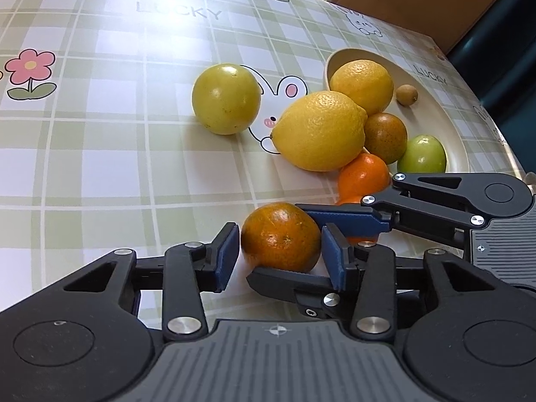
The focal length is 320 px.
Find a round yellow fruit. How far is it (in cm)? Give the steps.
Pixel: (226, 99)
Edge pixels: (226, 63), (226, 135)
Size in pixels = 135 - 63 = 72 px
Physical size ≈ 4.6 cm
Distance = focal length * physical size / size in pixels = 320 * 4.6 / 72 = 20.4 cm
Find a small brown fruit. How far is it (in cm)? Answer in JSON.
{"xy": [406, 95], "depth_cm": 34.8}
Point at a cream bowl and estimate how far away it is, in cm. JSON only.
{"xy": [457, 140], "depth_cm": 33.8}
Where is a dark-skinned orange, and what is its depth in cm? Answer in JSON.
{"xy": [281, 236], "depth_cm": 14.8}
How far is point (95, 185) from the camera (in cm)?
15.9
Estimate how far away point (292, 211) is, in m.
0.158
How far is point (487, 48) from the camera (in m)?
0.608
